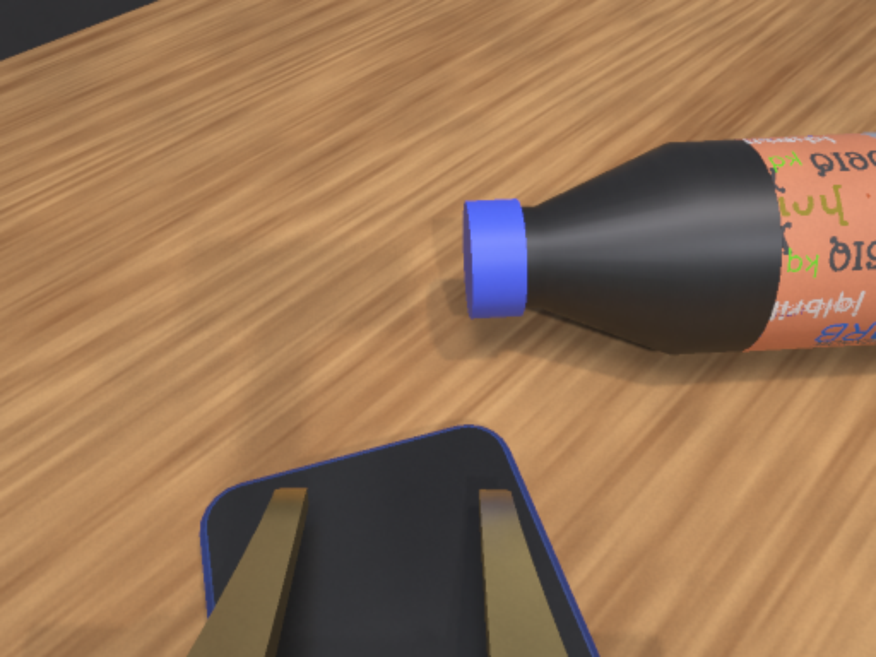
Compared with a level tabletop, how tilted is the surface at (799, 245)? 48 deg
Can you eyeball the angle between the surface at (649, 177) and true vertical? 67 deg
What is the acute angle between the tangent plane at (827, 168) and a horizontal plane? 8 deg
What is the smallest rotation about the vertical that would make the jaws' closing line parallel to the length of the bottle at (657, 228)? 4 deg
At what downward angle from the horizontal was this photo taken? 48 deg
